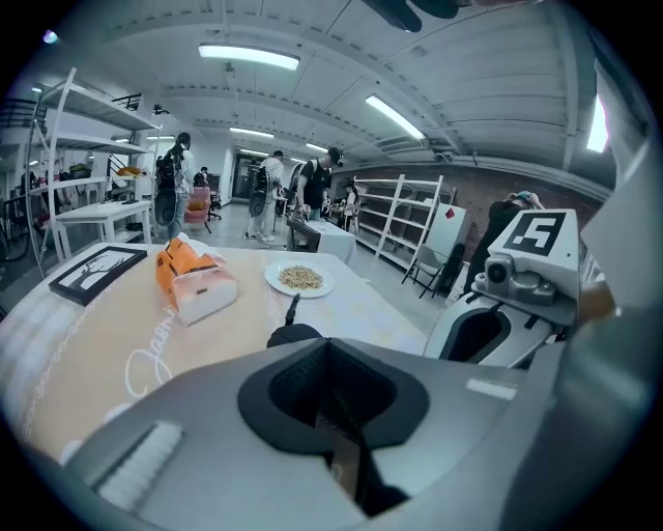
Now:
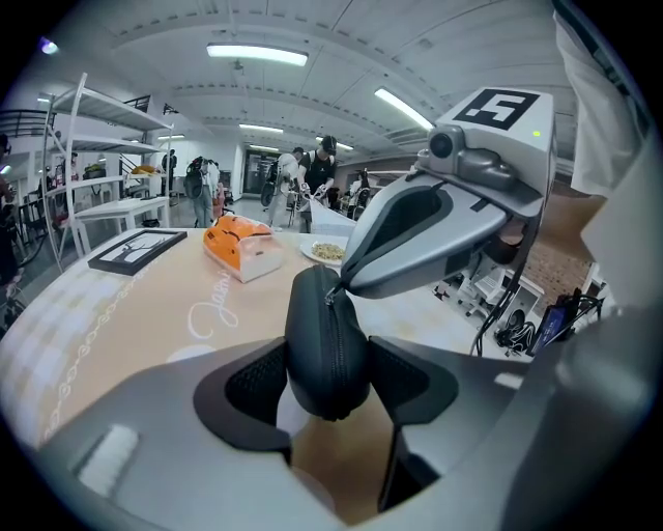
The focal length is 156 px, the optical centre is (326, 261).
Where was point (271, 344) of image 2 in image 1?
on the gripper
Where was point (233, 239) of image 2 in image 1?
[171, 274]
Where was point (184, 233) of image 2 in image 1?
[144, 253]
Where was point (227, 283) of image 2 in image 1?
[169, 325]
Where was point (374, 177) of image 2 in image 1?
[363, 185]
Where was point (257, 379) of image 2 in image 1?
on the gripper
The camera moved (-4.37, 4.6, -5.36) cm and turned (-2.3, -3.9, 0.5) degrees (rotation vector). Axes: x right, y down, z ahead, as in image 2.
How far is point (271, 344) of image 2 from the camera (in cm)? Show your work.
Match in image 1: it moves with the camera, so can't triangulate
Depth by eye ≈ 7.8 cm
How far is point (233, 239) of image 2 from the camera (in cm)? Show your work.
Match in image 1: (171, 274)
Lens distortion: too large to triangulate
Depth by eye ≈ 21.5 cm
